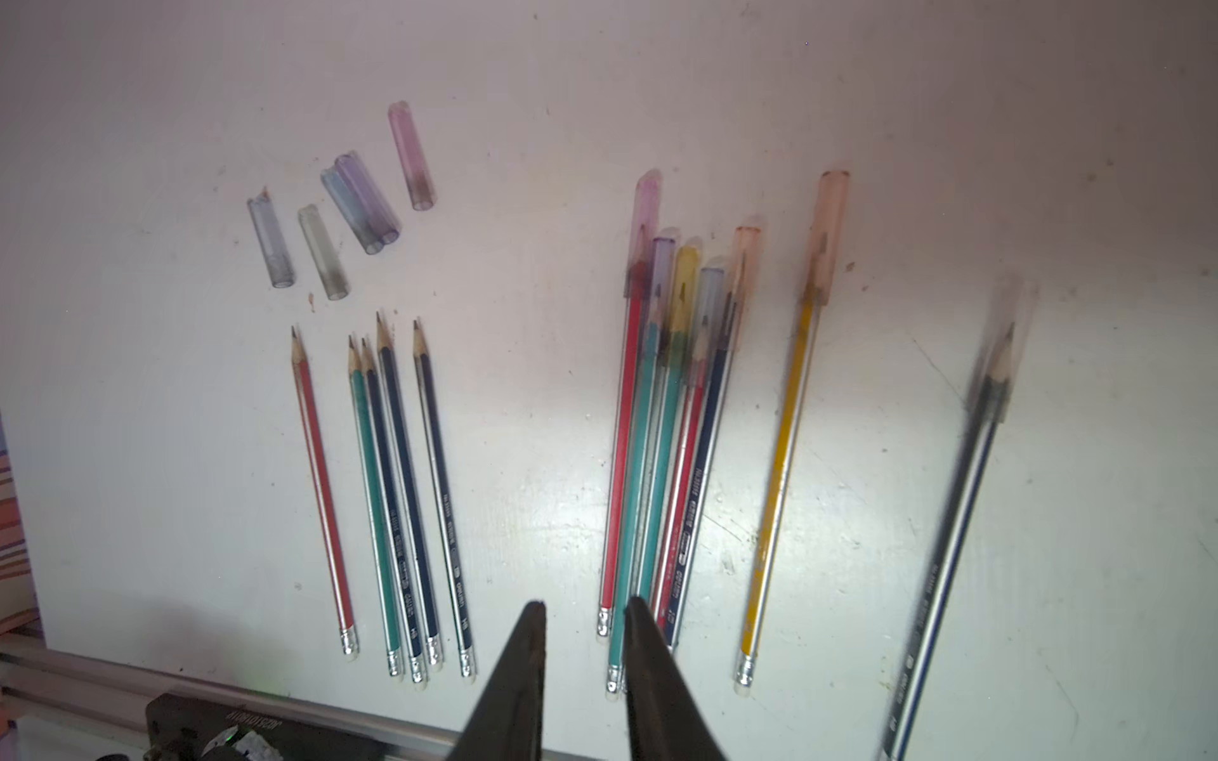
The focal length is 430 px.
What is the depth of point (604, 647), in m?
0.215
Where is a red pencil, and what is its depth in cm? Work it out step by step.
Position in the image: (349, 638)
Opposite edges: (294, 328), (352, 657)
Span in pixels = sqrt((352 - 294)^2 + (657 - 328)^2) = 334 px
Actual span ≈ 18.8 cm
Distance = focal length * actual span / span in pixels = 430 * 18.8 / 334 = 24.2 cm
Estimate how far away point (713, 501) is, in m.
0.193
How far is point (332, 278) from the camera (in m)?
0.241
